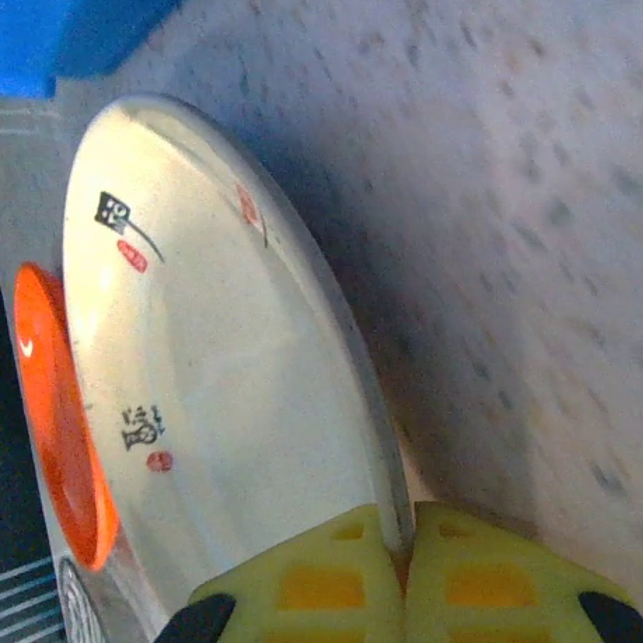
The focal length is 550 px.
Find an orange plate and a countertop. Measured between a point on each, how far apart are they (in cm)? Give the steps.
Orange plate: pixel (60, 412), depth ≈ 29.2 cm
Countertop: pixel (619, 271), depth ≈ 6.6 cm
Gap in the image plane ≈ 21.4 cm
Depth gap = 29.2 − 6.6 = 22.6 cm
Total distance = √(gap in the image plane² + depth gap²) = √(21.4² + 22.6²) = 31.1 cm
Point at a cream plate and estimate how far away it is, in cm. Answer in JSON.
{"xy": [215, 370], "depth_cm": 14.9}
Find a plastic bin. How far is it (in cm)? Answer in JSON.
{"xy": [17, 38], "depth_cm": 14.1}
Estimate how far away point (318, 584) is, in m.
0.069
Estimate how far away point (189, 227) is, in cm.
13.4
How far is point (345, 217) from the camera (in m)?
0.103
